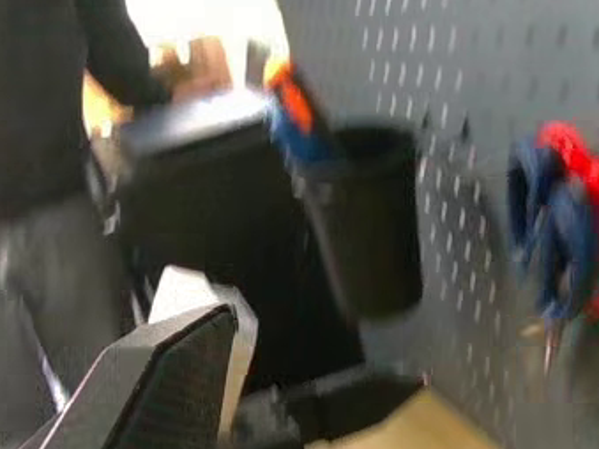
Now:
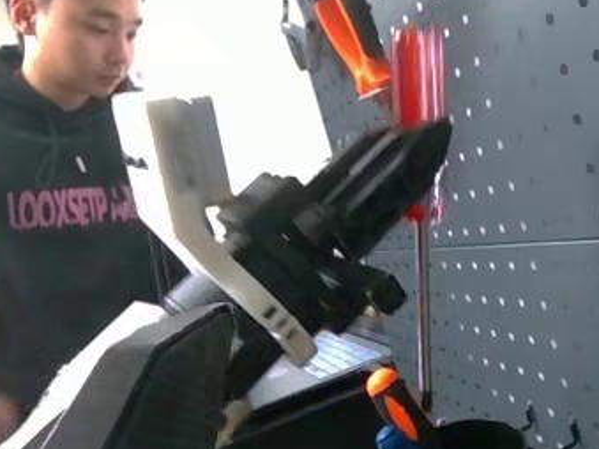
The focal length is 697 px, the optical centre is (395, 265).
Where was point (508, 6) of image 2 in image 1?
out of view
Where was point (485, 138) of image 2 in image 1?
out of view
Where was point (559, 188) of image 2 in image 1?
out of view
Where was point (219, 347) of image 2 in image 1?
on the gripper
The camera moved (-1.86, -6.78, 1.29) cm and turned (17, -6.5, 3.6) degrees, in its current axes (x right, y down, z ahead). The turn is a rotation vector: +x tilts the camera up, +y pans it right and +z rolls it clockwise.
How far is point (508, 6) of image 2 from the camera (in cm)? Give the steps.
In image 1: out of view, so can't triangulate
Depth ≈ 38.0 cm
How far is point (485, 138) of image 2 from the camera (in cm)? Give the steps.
In image 1: out of view, so can't triangulate
Depth ≈ 44.6 cm
